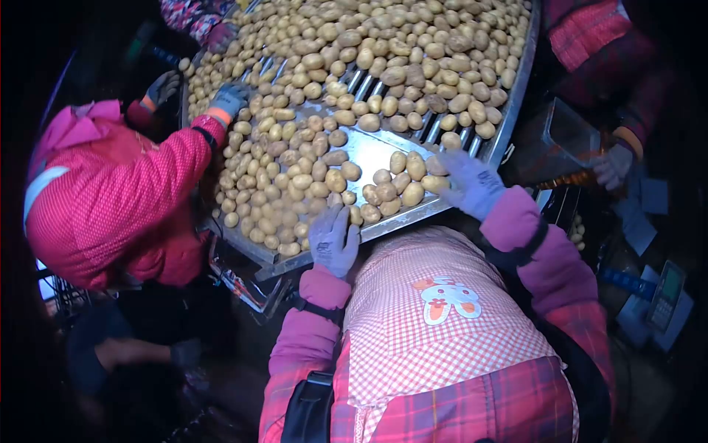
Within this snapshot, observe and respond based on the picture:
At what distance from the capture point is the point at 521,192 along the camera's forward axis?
10.98 inches

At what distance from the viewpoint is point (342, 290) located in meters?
0.394

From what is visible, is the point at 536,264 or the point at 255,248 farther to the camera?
the point at 255,248

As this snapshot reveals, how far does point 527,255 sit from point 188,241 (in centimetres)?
75.2

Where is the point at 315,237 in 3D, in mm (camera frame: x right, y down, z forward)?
(-103, 7, 435)

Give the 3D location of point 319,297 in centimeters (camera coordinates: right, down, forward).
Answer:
(-8.5, 11.0, 37.5)

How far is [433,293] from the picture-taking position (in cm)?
26.4

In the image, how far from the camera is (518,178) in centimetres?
93.2

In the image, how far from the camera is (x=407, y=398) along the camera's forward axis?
13.8cm

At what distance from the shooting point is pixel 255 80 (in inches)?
17.62

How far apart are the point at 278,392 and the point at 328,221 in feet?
1.013

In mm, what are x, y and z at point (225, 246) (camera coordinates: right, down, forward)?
(-498, 45, 674)

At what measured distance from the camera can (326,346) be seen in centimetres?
34.3

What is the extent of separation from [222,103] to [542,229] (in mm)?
702

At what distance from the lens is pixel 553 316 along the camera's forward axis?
0.214m

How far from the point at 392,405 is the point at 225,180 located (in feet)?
1.871

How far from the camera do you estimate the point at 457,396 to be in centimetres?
12.4

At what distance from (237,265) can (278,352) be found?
49.7 cm

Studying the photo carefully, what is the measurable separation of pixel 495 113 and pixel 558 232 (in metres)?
0.287
